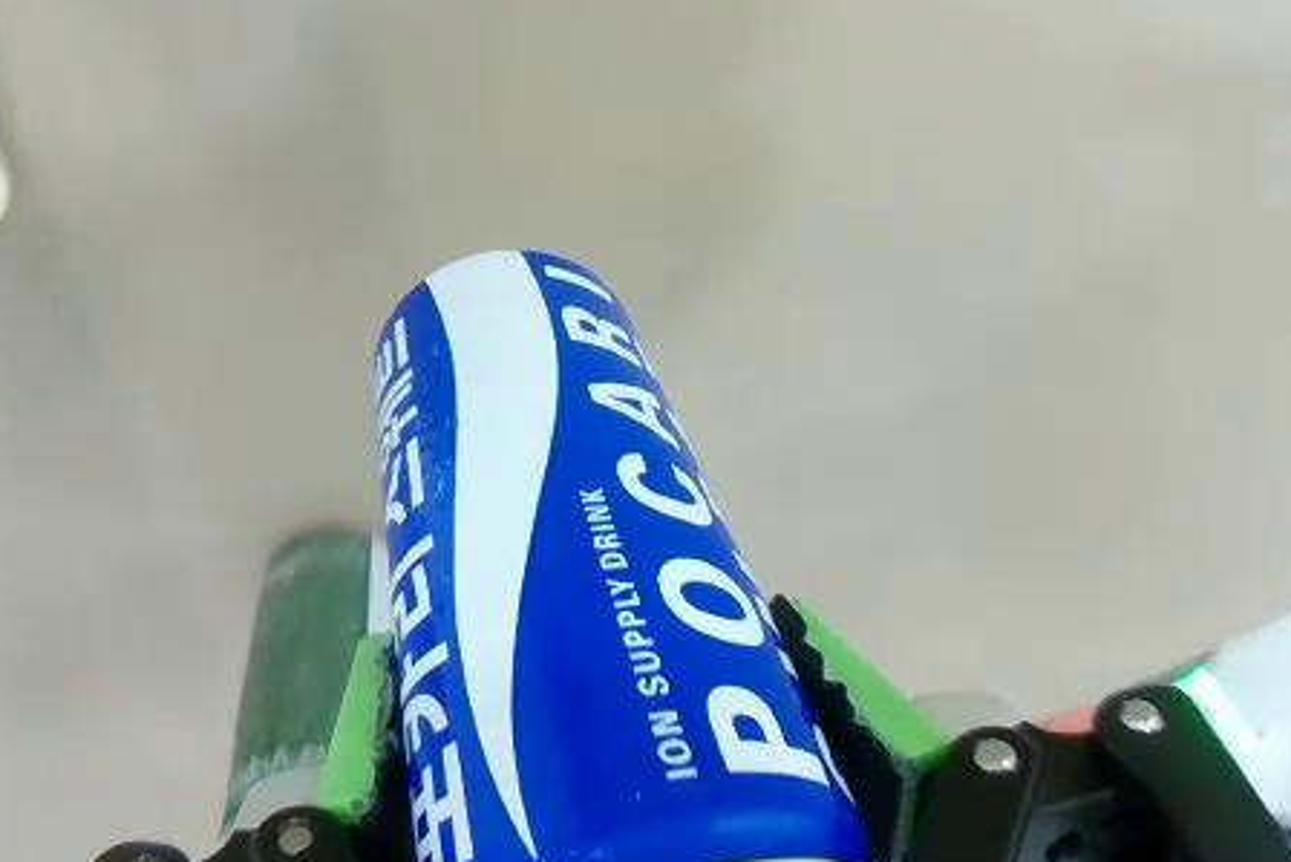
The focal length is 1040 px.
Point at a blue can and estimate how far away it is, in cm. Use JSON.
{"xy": [644, 831], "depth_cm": 8.9}
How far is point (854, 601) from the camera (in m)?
0.389
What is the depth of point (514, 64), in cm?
29.0
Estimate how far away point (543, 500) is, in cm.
12.9
